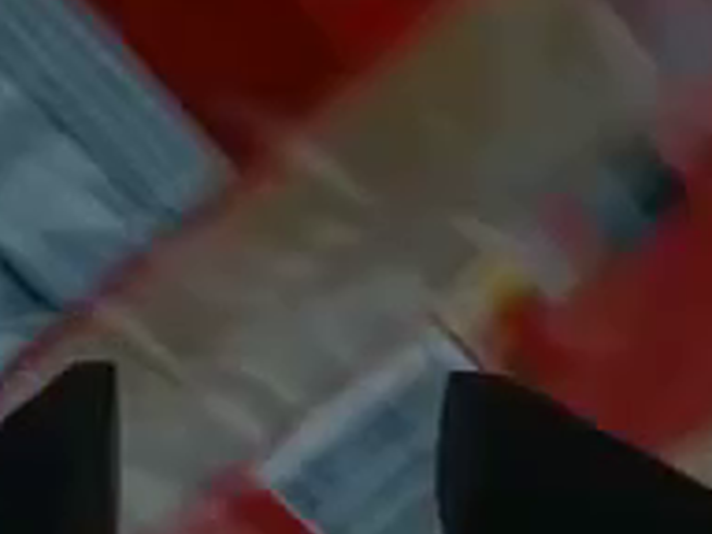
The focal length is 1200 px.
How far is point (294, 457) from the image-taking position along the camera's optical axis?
15.5 cm

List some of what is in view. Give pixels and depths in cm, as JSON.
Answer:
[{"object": "popcorn bag", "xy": [105, 98], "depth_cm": 13.8}]

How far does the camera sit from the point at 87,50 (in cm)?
13.6

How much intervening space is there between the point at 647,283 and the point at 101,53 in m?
0.072

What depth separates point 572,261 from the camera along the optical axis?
0.496ft

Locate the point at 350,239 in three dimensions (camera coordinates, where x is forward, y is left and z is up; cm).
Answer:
(14.7, 0.1, 0.3)

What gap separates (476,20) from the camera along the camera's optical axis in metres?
0.141

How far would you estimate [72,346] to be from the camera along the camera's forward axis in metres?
0.147

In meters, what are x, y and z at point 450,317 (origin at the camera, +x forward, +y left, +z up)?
(0.152, -0.011, -0.006)

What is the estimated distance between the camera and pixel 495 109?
5.67 inches

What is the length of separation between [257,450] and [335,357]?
1.6cm

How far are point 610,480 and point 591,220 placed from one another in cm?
7.0

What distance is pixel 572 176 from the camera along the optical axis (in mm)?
148

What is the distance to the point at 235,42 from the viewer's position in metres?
0.138

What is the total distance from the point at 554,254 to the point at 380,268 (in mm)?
21
